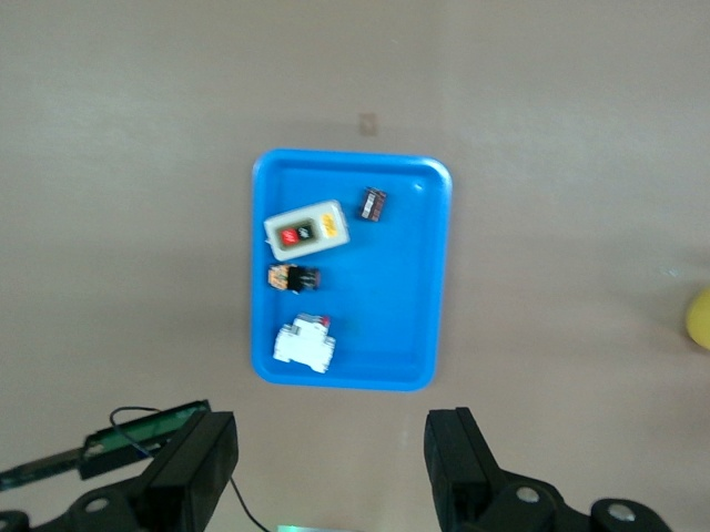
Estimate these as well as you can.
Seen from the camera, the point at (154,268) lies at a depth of 62.7 centimetres.
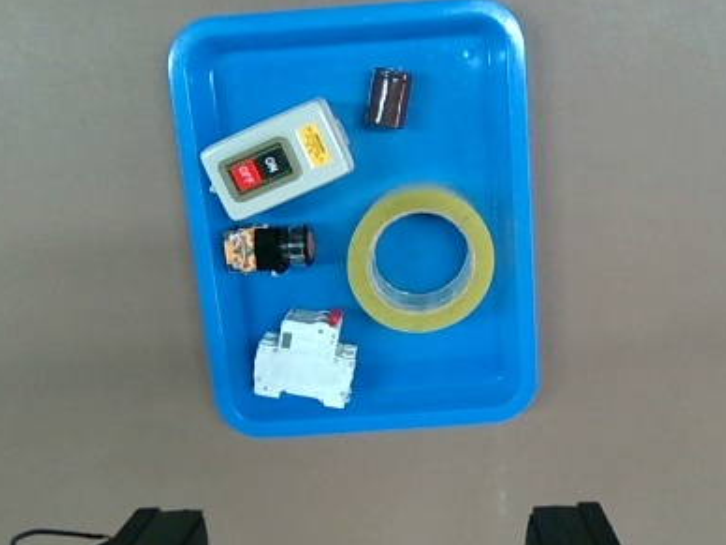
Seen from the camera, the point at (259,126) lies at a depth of 52.6 centimetres.
